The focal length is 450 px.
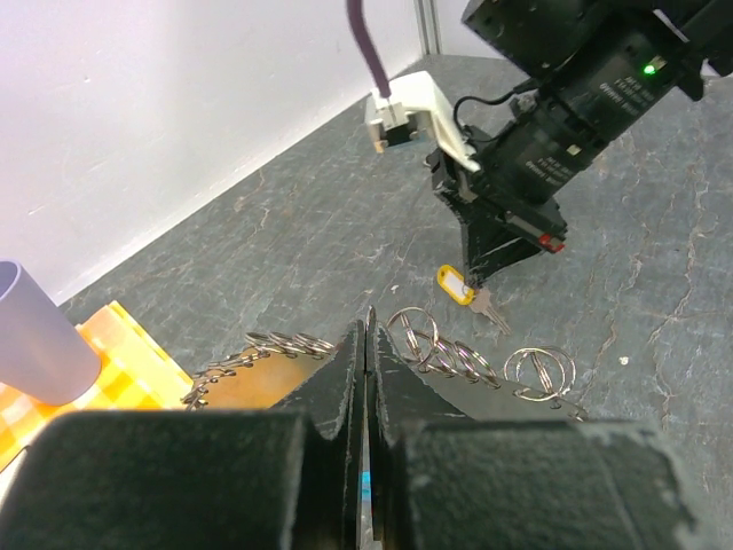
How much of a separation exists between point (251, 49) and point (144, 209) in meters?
0.27

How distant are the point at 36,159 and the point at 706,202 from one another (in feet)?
2.32

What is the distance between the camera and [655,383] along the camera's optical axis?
1.021 feet

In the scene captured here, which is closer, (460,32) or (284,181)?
(284,181)

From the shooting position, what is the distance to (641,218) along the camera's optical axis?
424 mm

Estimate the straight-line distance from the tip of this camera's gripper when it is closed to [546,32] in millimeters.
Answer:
191

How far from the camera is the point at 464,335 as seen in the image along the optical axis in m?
0.38

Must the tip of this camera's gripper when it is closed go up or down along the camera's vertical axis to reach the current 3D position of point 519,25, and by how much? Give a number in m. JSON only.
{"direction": "up", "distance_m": 0.149}

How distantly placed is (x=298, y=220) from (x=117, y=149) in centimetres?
24.9

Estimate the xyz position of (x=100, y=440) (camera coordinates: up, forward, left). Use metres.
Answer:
(-0.012, 0.032, 0.020)

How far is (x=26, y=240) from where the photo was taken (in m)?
0.53

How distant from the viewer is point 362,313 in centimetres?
42.2

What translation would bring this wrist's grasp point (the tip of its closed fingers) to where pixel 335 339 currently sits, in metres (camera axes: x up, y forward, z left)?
(-0.039, 0.260, 0.033)

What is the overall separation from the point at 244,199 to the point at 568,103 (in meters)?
0.47

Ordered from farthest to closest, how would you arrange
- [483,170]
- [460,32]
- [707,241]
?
1. [460,32]
2. [707,241]
3. [483,170]

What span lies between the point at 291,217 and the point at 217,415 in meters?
0.54

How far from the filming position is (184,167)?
63.3 cm

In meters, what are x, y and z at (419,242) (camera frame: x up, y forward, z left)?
(0.036, 0.474, -0.049)

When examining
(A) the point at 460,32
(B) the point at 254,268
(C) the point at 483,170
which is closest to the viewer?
(C) the point at 483,170

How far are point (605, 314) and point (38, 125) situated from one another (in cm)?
61.3

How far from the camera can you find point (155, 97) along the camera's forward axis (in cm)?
57.3

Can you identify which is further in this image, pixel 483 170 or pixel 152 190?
pixel 152 190

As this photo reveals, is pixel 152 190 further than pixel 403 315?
Yes

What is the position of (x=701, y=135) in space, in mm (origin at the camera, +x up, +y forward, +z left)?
(155, 489, -361)

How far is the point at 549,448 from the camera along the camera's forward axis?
0.106ft

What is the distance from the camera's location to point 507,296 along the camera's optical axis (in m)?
0.40

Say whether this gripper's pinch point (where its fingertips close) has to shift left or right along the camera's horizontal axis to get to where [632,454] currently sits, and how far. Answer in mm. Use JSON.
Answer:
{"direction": "right", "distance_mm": 20}
